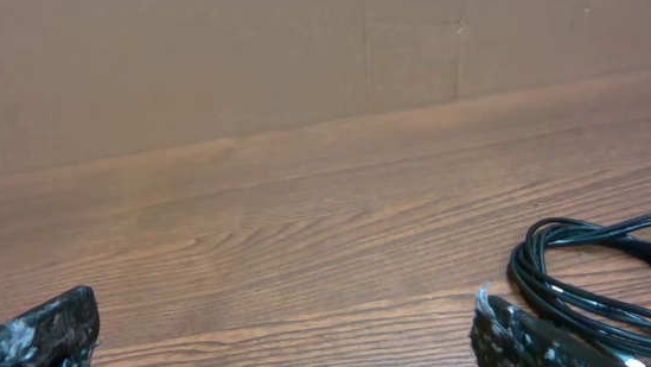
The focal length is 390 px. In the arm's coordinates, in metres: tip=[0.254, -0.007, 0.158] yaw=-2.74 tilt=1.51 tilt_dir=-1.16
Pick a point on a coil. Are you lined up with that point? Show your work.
Coil: at (591, 271)
Going straight down, the gripper lands: below the picture
Offset right in the picture ≈ 0.214 m
Offset up in the picture ≈ 0.157 m
Picture right, in the arm's axes = (cos(yaw), sin(yaw)) = (cos(-2.74), sin(-2.74)) = (-0.920, -0.391)
Picture up, in the arm's axes = (-sin(yaw), cos(yaw)) = (0.391, -0.920)
Move = offset right × picture right + offset up × picture up = 0.214 × (-0.920, -0.391) + 0.157 × (0.391, -0.920) = (-0.135, -0.228) m
New position = tip + move = (0.254, -0.007) + (-0.135, -0.228) = (0.119, -0.235) m
Distance to move = √((-0.135)² + (-0.228)²) = 0.265 m
Lined up (within 0.02 m)? 0.265 ≥ 0.02, so no
